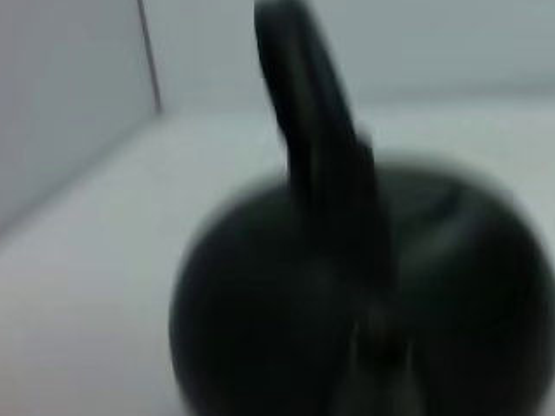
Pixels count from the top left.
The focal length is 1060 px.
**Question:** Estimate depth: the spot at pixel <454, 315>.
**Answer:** About 31.7 cm.

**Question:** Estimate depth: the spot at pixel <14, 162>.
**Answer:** About 63.1 cm.

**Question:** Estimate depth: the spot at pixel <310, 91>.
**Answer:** About 31.1 cm.

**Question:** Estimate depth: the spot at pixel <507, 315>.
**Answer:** About 32.7 cm.

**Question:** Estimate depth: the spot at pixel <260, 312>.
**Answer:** About 32.4 cm.

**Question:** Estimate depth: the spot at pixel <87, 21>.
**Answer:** About 70.6 cm.

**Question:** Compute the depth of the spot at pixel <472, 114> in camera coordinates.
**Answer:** About 73.8 cm.

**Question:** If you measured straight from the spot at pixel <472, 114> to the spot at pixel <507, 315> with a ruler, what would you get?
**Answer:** About 42.8 cm.

